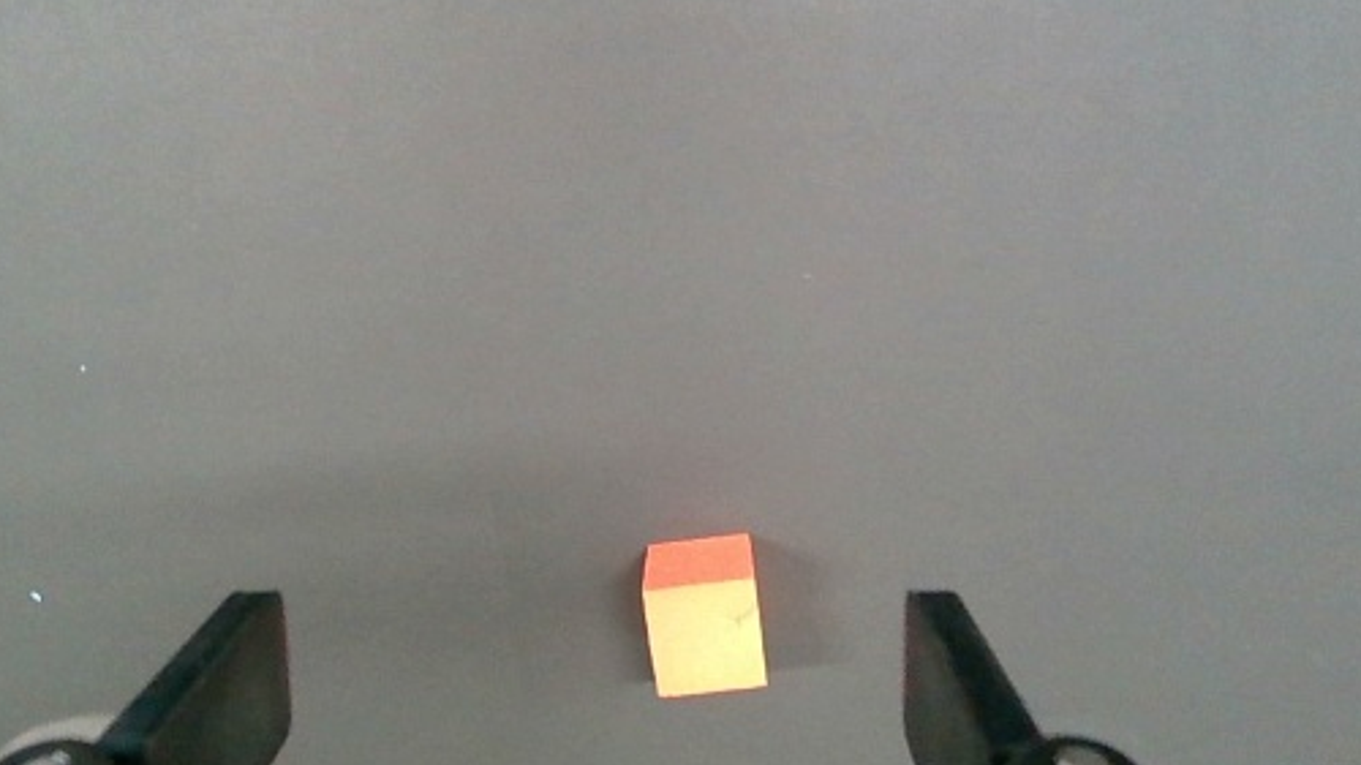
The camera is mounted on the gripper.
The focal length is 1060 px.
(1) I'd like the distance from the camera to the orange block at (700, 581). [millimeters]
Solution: 567 mm
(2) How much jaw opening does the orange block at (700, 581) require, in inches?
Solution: 2.4 in
